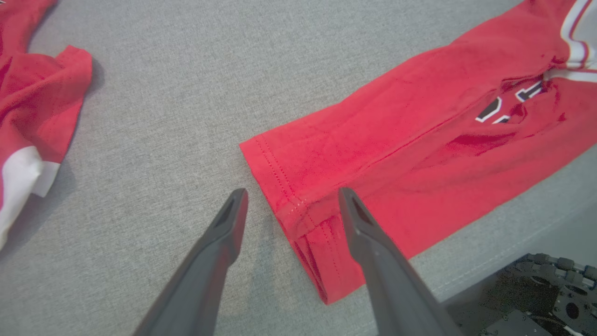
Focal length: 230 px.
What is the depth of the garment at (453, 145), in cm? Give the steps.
Actual span ≈ 13.1 cm
Opposite edges: (410, 59), (487, 212)
Apparent span = √((487 - 410)² + (212 - 59)²) = 171 px
Depth = focal length · actual span / apparent span = 230 · 13.1 / 171 = 17.6 cm
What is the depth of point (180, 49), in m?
0.19
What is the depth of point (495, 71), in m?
0.17
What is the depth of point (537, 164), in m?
0.17
